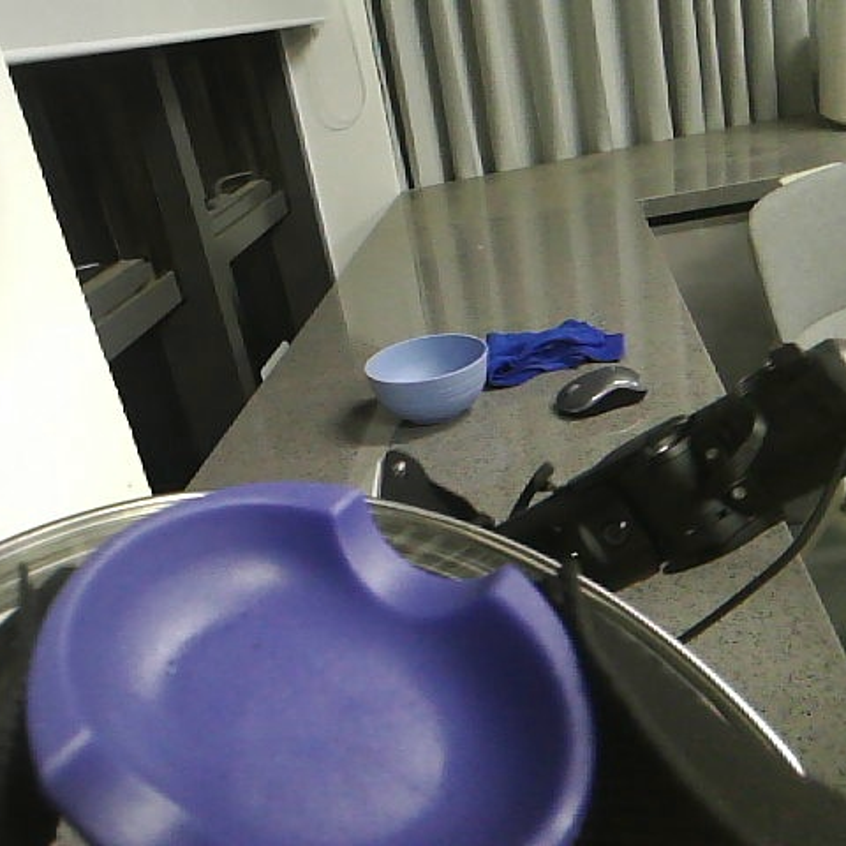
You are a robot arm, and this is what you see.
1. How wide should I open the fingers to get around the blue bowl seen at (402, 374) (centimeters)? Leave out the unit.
13
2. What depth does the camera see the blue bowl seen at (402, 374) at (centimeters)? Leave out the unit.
106
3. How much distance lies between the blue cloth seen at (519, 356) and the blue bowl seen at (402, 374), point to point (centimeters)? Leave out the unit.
15
